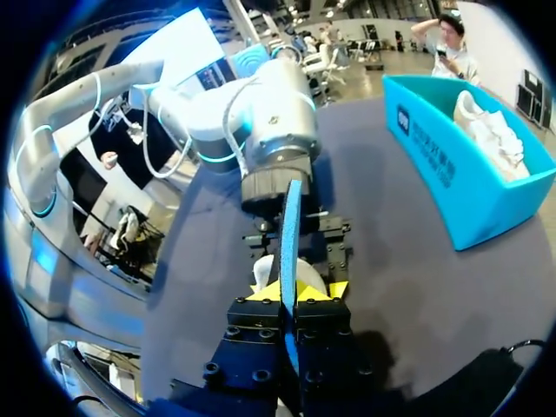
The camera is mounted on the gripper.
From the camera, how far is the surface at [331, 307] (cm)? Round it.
8 cm

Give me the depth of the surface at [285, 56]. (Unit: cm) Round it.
203 cm

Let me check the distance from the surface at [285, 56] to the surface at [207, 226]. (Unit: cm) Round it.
295 cm

